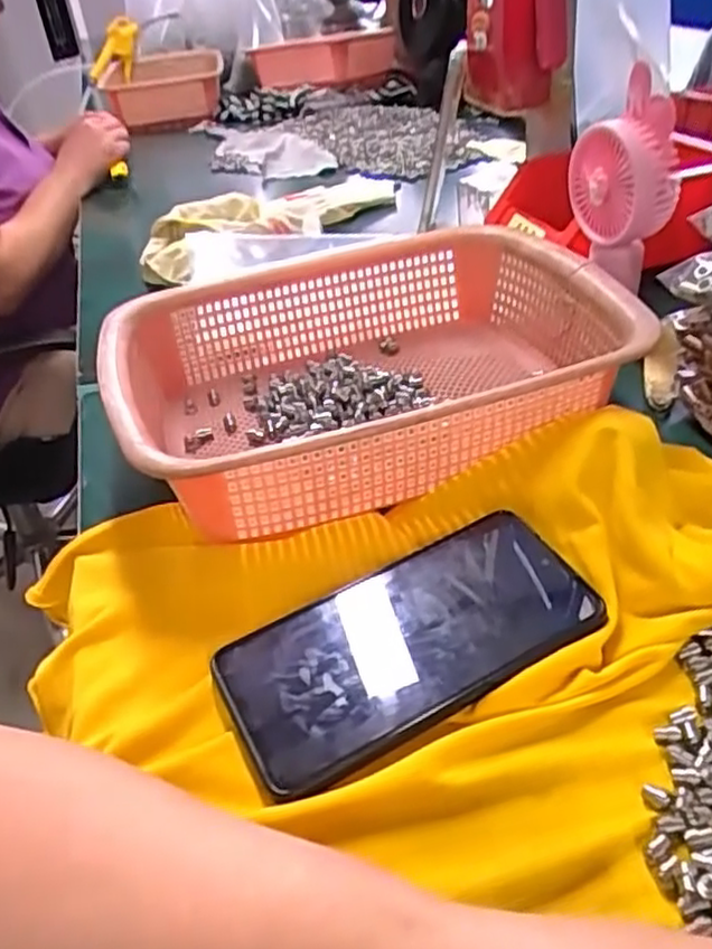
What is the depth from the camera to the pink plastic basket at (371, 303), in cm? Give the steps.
Edge pixels: (117, 437), (654, 313)
Physical span across the view ≈ 33.6 cm
Span in pixels = √((654 - 117)² + (437 - 313)²) = 551 px
Focal length ≈ 760 px
Depth = focal length × physical span / span in pixels = 760 × 33.6 / 551 = 46.3 cm
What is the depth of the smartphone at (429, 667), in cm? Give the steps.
Edge pixels: (240, 742), (576, 573)
Physical span across the view ≈ 16.4 cm
Span in pixels = √((576 - 240)² + (742 - 573)²) = 376 px
Depth = focal length × physical span / span in pixels = 760 × 16.4 / 376 = 33.1 cm
